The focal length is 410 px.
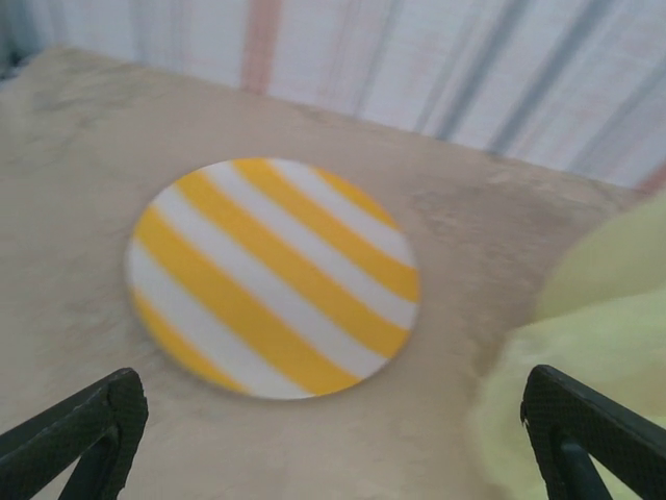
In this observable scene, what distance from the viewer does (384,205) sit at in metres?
0.457

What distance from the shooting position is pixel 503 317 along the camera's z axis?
40.1cm

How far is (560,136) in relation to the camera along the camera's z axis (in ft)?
1.844

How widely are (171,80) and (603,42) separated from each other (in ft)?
1.684

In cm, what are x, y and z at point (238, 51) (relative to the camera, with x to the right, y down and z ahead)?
(-10.9, -23.6, 48.6)

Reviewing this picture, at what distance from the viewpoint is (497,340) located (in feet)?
1.253

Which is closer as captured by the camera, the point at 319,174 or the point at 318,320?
the point at 318,320

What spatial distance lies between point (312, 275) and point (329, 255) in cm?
3.0

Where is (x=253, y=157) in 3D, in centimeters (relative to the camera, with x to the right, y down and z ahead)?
(-8.3, -9.9, 44.8)

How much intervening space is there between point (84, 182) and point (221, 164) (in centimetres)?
12.5

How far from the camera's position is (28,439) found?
6.4 centimetres

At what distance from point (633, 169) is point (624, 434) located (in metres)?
0.690

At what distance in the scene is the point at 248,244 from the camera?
368mm

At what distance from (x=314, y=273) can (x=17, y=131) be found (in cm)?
31.6

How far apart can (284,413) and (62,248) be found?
22.1 cm

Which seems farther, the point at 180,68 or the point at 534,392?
the point at 180,68

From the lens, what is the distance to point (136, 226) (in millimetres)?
343

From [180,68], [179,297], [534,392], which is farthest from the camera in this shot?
[180,68]

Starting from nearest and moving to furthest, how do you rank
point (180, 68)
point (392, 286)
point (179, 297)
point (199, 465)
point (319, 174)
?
point (199, 465) < point (179, 297) < point (392, 286) < point (319, 174) < point (180, 68)

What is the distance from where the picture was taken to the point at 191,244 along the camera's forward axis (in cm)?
35.1

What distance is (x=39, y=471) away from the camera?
0.213ft

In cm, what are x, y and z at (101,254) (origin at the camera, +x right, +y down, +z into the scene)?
(-18.6, 0.6, 32.9)

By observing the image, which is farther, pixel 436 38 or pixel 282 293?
pixel 436 38
